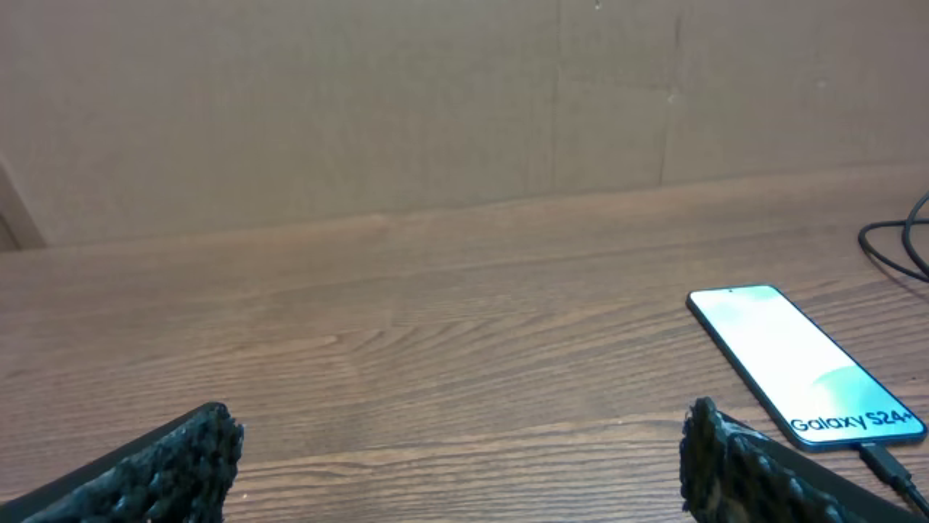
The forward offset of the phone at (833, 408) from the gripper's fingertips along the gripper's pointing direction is 14.8 centimeters.
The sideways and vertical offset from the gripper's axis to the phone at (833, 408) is 22.7 centimeters to the right and 13.5 centimeters down.
